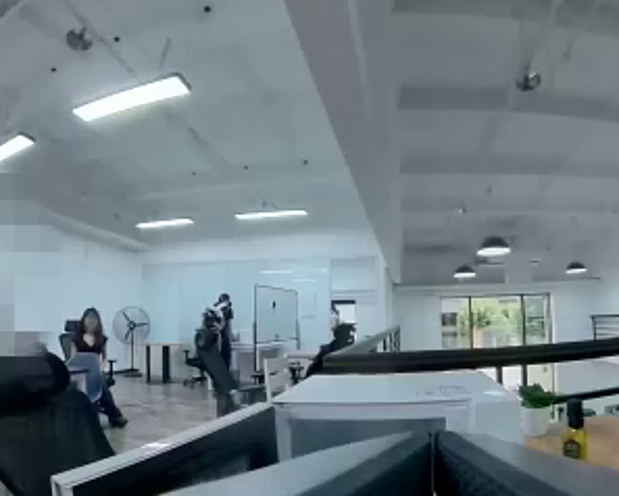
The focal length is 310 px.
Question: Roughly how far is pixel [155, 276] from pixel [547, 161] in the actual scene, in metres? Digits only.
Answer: 8.84

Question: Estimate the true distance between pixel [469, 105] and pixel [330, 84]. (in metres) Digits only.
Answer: 3.18

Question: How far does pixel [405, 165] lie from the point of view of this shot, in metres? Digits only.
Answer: 5.34

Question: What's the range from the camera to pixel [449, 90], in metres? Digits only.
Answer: 3.57

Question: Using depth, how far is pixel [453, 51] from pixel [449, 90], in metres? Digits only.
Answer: 0.68

